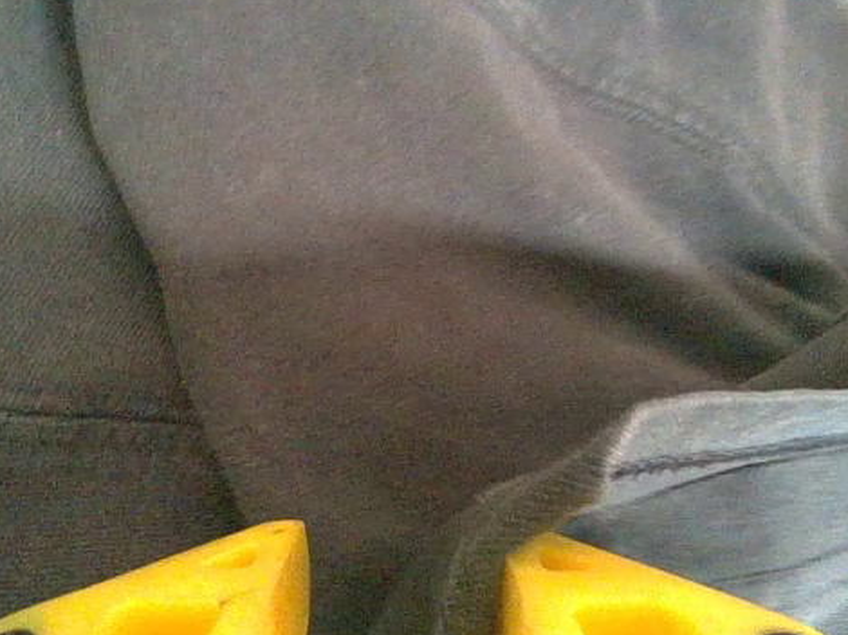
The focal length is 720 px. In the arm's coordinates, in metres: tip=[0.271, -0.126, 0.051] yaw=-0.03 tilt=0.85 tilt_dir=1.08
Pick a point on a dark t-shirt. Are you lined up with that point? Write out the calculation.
Dark t-shirt: at (408, 186)
Where the gripper would land, going straight down: (397, 558)
Offset right in the image ≈ 0.014 m
Offset up in the image ≈ 0.065 m
Image right, in the arm's axes = (cos(yaw), sin(yaw)) = (cos(-0.03), sin(-0.03)) = (1.000, -0.030)
Image up, in the arm's axes = (-sin(yaw), cos(yaw)) = (0.030, 1.000)
Move = offset right × image right + offset up × image up = 0.014 × (1.000, -0.030) + 0.065 × (0.030, 1.000) = (0.016, 0.065) m
Target = tip + move = (0.271, -0.126) + (0.016, 0.065) = (0.287, -0.061) m
Distance to move = √(0.016² + 0.065²) = 0.067 m
Lined up (within 0.02 m)? 0.067 ≥ 0.02, so no
